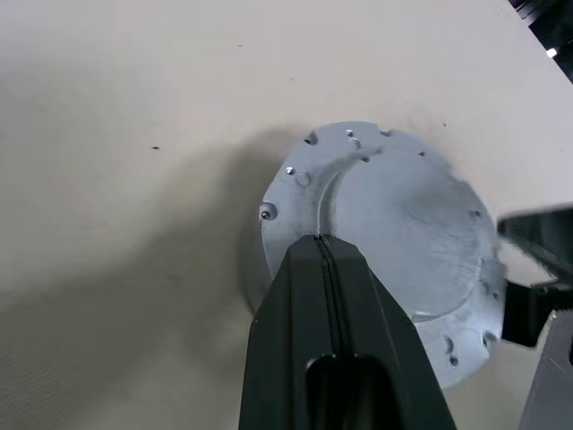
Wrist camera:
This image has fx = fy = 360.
How far off is the point at 240,116 from whoever took this picture?
Answer: Approx. 0.146m
Say the depth of the lid at 394,243.
Answer: Approx. 0.113m
Pick the nearer of the point at 332,202 and the point at 333,323.
Answer: The point at 333,323
Which is nearer in depth, the point at 408,150 or the point at 107,213?
Answer: The point at 107,213
How much distance separates the camera from the point at 384,296?
Answer: Approx. 0.070m
Does the point at 431,236 lie beyond 0.057m of the camera? Reply YES or NO.
Answer: YES
how far apart the point at 431,236 and the lid at 394,243
Answer: Approx. 0.017m
